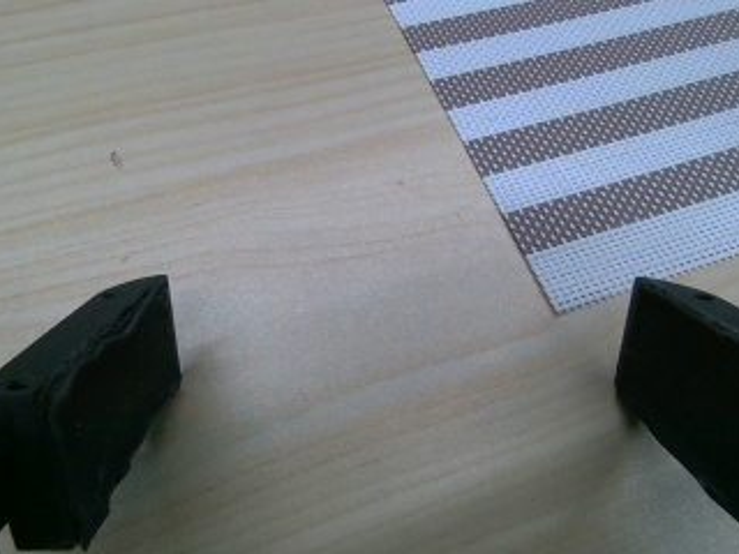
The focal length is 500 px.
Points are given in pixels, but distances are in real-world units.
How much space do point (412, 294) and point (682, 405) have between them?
5.2cm

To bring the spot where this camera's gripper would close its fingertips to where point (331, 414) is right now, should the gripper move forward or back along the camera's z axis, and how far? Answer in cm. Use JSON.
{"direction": "back", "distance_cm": 1.8}

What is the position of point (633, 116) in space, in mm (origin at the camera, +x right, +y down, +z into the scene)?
(69, -42, 132)

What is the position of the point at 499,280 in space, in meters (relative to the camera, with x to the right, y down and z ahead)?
(0.028, 0.001, 0.109)

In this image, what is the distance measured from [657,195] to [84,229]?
0.440 ft

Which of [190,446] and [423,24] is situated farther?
[423,24]

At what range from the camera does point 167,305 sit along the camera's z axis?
0.08 metres

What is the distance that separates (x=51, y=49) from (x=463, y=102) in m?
0.12

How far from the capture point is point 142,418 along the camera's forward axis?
0.249 ft

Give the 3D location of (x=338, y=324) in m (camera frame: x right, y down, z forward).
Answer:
(-0.007, 0.010, 0.104)

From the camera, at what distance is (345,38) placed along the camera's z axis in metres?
0.14

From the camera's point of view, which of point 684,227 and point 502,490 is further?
point 684,227

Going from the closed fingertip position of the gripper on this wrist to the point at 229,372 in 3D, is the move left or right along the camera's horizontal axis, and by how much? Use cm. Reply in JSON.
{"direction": "left", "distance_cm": 3.4}

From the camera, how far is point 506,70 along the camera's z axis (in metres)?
0.14

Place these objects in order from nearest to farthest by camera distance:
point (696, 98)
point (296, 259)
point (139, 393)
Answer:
1. point (139, 393)
2. point (296, 259)
3. point (696, 98)

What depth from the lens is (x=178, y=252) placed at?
11.1 centimetres

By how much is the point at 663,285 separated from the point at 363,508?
62 mm

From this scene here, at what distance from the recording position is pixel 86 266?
109 millimetres

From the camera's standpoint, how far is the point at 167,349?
0.275 ft

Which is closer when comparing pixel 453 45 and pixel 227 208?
pixel 227 208

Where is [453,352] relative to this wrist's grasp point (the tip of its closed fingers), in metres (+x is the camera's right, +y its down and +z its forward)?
(0.011, 0.008, -0.012)

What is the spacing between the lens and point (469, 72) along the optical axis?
0.453 ft

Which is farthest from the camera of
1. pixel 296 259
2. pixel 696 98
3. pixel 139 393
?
pixel 696 98

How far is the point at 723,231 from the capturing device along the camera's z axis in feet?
0.38

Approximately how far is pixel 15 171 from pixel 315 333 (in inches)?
3.39

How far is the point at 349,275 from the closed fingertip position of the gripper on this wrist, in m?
0.01

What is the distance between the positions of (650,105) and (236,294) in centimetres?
11.7
